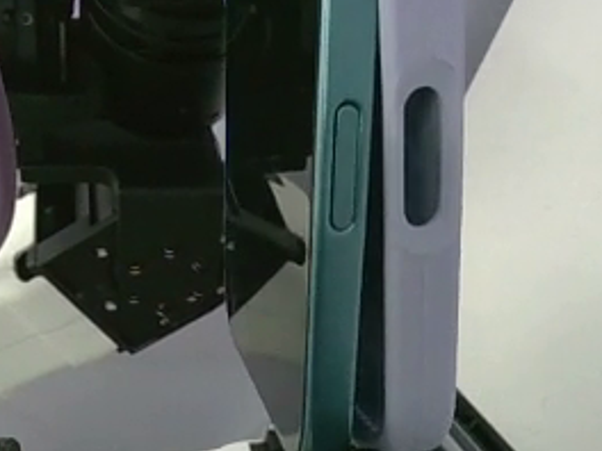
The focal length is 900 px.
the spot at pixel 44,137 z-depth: 28.9 centimeters
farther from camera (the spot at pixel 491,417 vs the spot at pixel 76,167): The spot at pixel 491,417
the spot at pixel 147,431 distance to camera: 79.0 centimeters
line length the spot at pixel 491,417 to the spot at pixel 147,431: 34.7 centimeters
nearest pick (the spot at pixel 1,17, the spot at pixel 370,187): The spot at pixel 370,187
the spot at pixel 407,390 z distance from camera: 11.7 centimeters
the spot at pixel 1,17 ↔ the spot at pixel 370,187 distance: 18.3 centimeters
